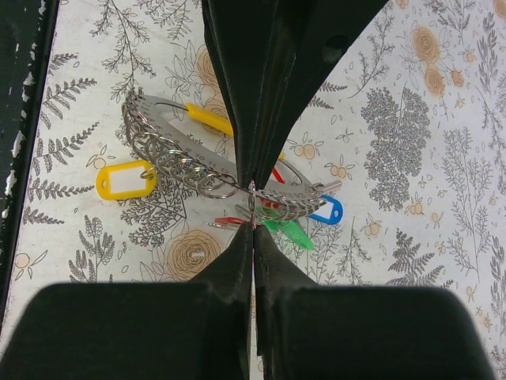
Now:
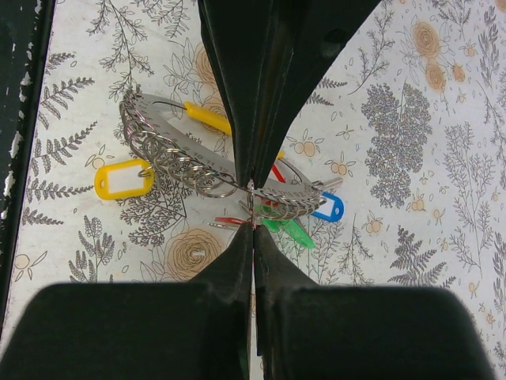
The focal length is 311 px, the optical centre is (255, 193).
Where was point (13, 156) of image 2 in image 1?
[14, 155]
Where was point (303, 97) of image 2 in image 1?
[305, 101]
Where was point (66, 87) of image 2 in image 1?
[69, 87]
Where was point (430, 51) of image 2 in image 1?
[429, 56]
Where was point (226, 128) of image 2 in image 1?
[227, 130]
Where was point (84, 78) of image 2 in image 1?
[87, 79]
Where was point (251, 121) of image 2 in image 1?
[252, 124]
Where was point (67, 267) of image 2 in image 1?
[67, 266]
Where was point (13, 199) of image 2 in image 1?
[14, 198]
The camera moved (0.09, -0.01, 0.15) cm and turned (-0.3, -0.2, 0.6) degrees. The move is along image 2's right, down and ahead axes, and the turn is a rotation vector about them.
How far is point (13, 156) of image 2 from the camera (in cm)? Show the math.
Match in image 1: (14, 155)
Lens distortion: small
Without the rotation = (14, 155) rotated by (0.3, 0.2, -0.6) degrees = (15, 156)
Parallax in x = 15 - 13 = 2 px, too small to triangulate
Depth ≈ 18.4 cm
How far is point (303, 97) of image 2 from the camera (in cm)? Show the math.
Match in image 1: (305, 101)
Lens distortion: small
Without the rotation = (305, 101) rotated by (0.3, 0.2, -0.6) degrees = (305, 99)
Parallax in x = 305 - 303 = 2 px, too small to triangulate
Depth ≈ 11.0 cm
